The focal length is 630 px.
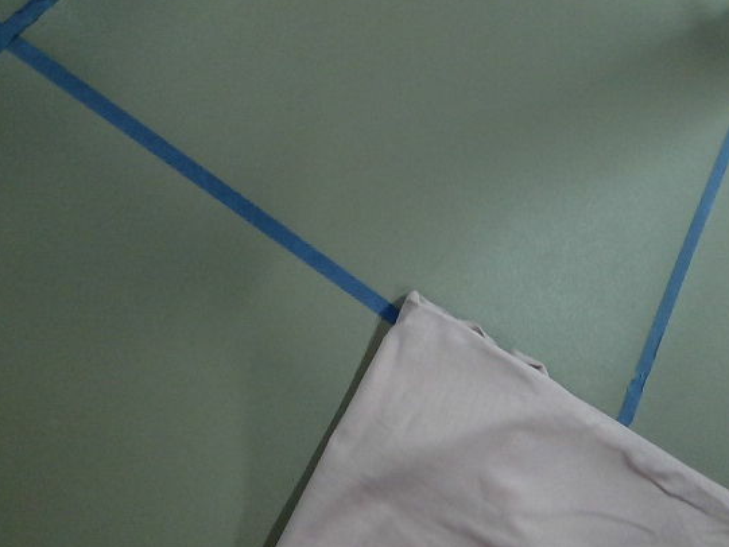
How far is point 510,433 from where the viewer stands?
34.8 cm

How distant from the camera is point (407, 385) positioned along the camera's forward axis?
33.8cm

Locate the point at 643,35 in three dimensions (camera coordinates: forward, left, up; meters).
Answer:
(0.469, -0.207, 0.176)

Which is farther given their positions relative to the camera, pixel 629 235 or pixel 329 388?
pixel 629 235

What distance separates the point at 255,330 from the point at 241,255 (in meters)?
0.041

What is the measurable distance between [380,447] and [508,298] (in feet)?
0.389

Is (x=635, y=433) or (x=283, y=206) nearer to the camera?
(x=283, y=206)

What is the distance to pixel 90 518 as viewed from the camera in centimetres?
27.8

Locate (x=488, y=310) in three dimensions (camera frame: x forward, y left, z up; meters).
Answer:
(0.366, -0.072, -0.022)

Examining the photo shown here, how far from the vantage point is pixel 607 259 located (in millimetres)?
403

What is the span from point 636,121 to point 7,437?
0.428 meters

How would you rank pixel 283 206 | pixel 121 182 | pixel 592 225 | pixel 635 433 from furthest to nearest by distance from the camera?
pixel 592 225 > pixel 635 433 > pixel 283 206 > pixel 121 182

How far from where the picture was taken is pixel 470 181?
38.8 centimetres

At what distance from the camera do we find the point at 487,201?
38.7 centimetres

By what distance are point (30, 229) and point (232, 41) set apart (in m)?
0.155

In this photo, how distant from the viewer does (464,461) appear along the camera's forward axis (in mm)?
337

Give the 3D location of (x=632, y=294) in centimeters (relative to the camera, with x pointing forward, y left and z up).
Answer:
(40.2, -17.1, -1.3)

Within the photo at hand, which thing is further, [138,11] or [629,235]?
[629,235]

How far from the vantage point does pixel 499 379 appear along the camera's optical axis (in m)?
0.355

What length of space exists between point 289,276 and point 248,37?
0.146 metres

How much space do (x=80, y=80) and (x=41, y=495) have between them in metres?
0.208

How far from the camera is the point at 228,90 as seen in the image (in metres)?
0.355

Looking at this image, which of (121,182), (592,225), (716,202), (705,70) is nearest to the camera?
(121,182)
